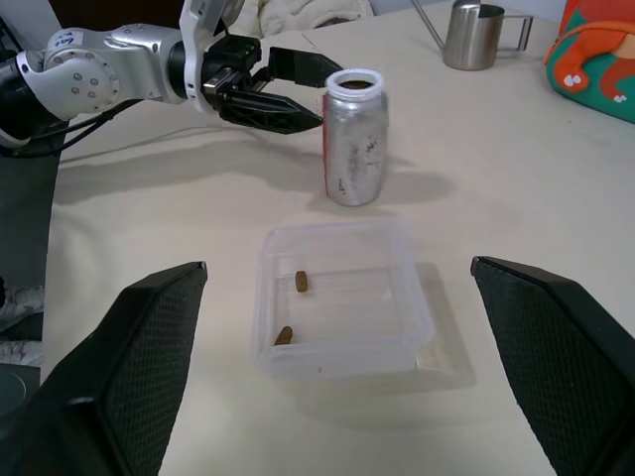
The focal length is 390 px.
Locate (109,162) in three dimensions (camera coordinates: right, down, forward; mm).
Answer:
(-243, -90, 464)

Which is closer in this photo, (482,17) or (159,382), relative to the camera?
(159,382)

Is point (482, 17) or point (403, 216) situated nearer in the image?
point (403, 216)

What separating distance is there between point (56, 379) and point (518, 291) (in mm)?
86

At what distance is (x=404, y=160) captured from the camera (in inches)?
16.79

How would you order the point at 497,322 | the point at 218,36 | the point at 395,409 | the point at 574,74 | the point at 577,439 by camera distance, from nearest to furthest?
the point at 577,439, the point at 497,322, the point at 395,409, the point at 218,36, the point at 574,74

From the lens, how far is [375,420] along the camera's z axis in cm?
23.1

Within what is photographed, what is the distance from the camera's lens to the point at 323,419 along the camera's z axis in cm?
23.4

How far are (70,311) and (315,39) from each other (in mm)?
660

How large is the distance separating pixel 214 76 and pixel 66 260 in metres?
0.215

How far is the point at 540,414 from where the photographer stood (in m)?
0.074

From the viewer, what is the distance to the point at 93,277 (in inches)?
13.42

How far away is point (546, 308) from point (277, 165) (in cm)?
38.5

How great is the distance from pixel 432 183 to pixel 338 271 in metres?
0.146

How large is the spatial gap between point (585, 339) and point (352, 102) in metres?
0.270

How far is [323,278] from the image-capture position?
0.317 metres

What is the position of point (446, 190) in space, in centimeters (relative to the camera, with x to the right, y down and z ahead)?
(13.0, -4.5, 38.3)

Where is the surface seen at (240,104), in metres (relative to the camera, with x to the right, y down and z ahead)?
(-0.057, -0.104, 0.307)

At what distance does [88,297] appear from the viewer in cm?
32.6

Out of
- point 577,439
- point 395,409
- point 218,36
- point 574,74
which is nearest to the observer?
point 577,439

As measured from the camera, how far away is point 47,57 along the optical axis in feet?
1.025

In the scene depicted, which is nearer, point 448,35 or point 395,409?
point 395,409

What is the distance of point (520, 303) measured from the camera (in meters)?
0.082
